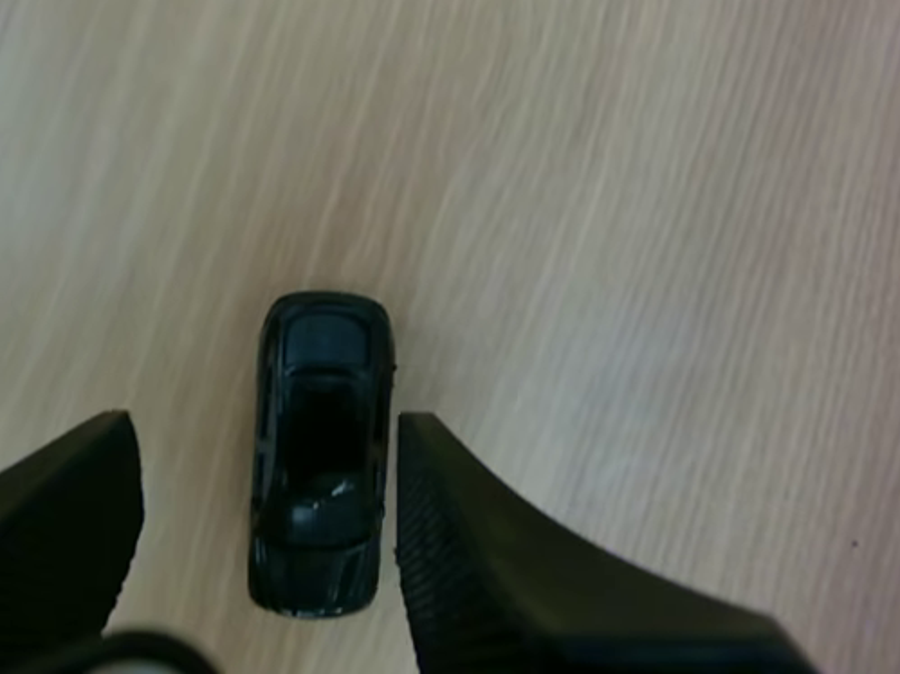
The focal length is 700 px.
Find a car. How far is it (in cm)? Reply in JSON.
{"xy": [325, 345], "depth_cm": 14.0}
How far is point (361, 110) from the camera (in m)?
0.16
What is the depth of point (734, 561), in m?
0.16
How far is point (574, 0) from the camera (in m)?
0.16
